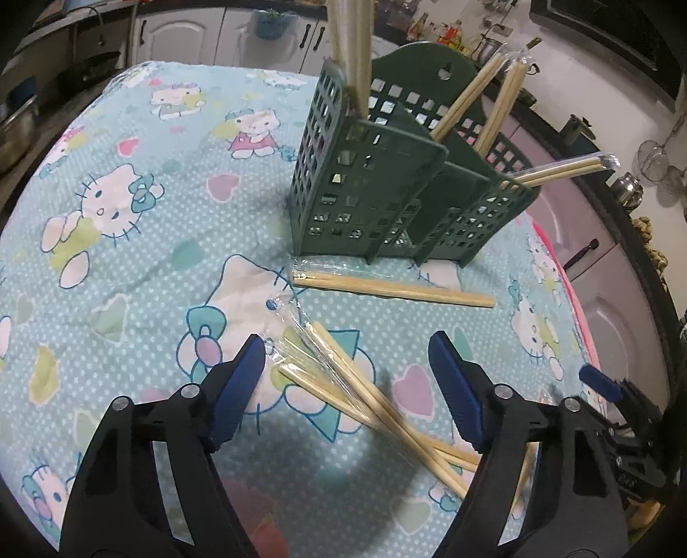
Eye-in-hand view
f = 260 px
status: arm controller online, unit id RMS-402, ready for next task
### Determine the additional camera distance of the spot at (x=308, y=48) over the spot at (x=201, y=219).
around 68.1 cm

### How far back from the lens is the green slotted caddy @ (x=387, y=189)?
around 14.6 cm

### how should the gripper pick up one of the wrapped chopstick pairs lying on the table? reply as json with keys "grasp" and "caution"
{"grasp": "close the fingers across the middle of the sticks, over the wooden part", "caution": "don't grab only the loose plastic end, since it can slip or tear"}

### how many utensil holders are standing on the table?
there is one utensil holder on the table.

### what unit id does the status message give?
the unit id is RMS-402.

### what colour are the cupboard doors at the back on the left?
the cupboard doors back there are white.

